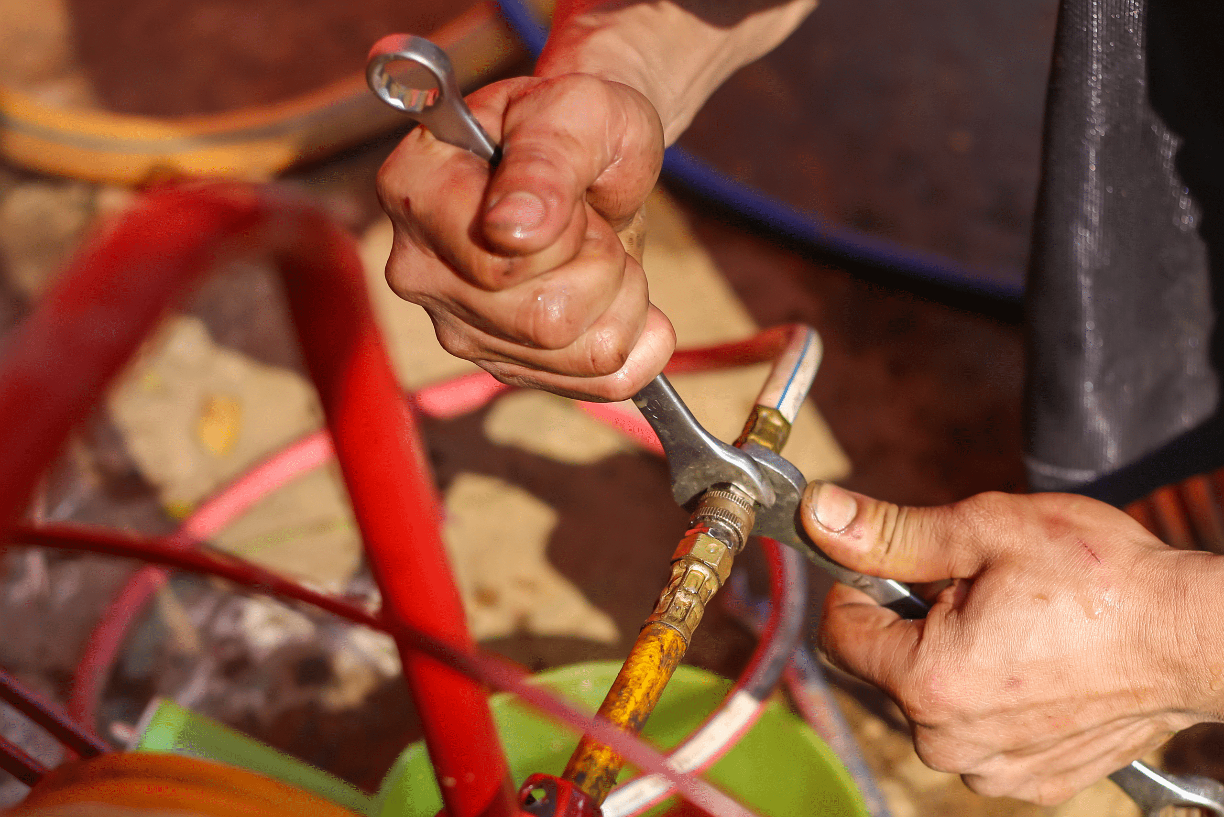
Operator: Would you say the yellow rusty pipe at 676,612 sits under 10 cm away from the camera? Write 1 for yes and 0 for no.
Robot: 0
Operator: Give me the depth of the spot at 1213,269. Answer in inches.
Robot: The camera is 18.9 in from the spot at 1213,269.
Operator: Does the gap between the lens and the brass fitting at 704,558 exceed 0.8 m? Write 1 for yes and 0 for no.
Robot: 0
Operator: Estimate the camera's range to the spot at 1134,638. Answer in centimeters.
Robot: Depth: 38.3 cm.
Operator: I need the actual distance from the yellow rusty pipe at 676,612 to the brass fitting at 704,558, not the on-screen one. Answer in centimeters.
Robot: Best guess: 2.1 cm.
